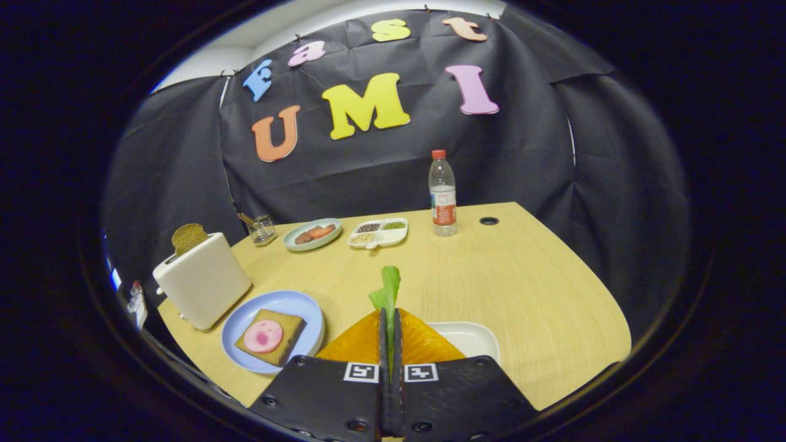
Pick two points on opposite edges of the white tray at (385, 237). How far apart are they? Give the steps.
Physical size ≈ 17.7 cm
Edges: (347, 239), (408, 227)
Apparent size = √((408 − 347)² + (239 − 227)²) = 62 px
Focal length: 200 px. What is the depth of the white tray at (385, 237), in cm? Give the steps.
Depth = focal length × physical size ÷ apparent size = 200 × 17.7 ÷ 62 = 57.1 cm
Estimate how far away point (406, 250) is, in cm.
47.2
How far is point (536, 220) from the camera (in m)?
0.48
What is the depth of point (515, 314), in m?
0.22
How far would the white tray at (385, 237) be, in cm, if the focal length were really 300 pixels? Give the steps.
Depth = focal length × physical size ÷ apparent size = 300 × 17.7 ÷ 62 = 85.6 cm
